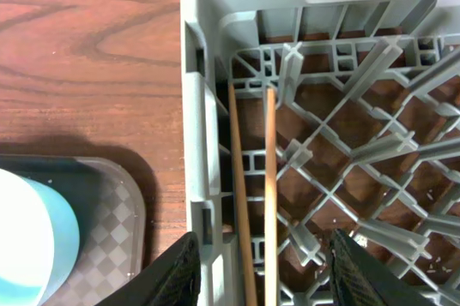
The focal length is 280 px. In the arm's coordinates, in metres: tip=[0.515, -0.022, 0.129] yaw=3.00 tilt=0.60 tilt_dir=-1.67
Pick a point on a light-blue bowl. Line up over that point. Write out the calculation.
Light-blue bowl: at (32, 219)
Going straight down, the gripper lands at: (264, 224)
Offset right in the picture ≈ -0.192 m
Offset up in the picture ≈ 0.000 m
Picture right, in the arm's axes = (cos(yaw), sin(yaw)) = (cos(3.00), sin(3.00)) = (-0.990, 0.141)
Picture up, in the arm's axes = (-sin(yaw), cos(yaw)) = (-0.141, -0.990)
Move = offset right × picture right + offset up × picture up = -0.192 × (-0.990, 0.141) + 0.000 × (-0.141, -0.990) = (0.190, -0.027) m
Goal = tip + move = (0.515, -0.022) + (0.190, -0.027) = (0.705, -0.049) m
Distance to move = √(0.190² + (-0.027)²) = 0.192 m
Lined up to begin with (within 0.02 m)? 0.192 ≥ 0.02, so no
